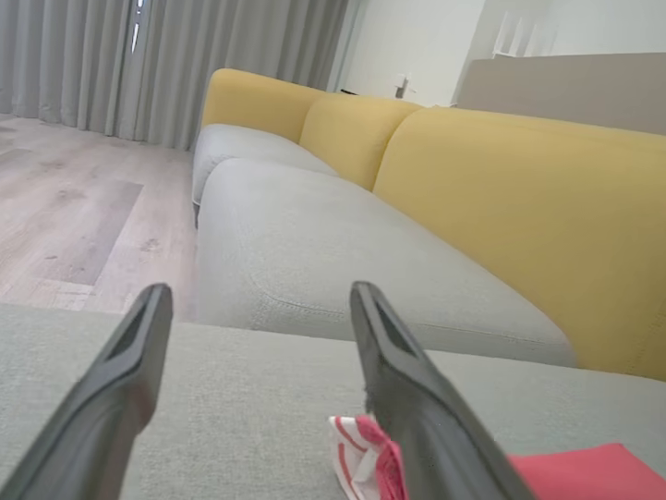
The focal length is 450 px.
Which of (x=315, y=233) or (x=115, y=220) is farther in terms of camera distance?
(x=115, y=220)

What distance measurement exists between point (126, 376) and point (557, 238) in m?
0.95

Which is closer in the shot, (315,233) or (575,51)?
(315,233)

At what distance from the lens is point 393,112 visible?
5.737 ft

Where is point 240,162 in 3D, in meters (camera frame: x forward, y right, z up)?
(1.439, -0.299, 0.285)

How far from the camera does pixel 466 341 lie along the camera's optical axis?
2.204ft

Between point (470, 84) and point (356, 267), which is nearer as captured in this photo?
point (356, 267)

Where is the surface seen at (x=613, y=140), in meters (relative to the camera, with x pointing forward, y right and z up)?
(0.896, 0.501, 0.197)

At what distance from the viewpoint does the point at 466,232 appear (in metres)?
1.17

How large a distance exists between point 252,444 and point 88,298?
95.9cm

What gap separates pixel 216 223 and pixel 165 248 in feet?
1.99

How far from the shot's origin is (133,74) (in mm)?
3190

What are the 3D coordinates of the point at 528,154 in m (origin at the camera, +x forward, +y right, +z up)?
(1.041, 0.412, 0.203)

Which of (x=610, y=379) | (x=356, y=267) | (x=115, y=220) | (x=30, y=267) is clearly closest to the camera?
(x=610, y=379)

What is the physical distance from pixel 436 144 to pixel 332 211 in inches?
21.09

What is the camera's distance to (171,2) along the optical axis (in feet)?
10.21

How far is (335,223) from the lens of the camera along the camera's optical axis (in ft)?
2.95

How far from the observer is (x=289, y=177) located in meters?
1.29

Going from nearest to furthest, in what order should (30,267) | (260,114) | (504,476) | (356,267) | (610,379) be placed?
(504,476)
(610,379)
(356,267)
(30,267)
(260,114)

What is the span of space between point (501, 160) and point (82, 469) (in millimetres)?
1158

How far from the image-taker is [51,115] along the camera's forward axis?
3.10 meters

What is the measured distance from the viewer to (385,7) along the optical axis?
2767mm

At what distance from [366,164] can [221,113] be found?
1.29m
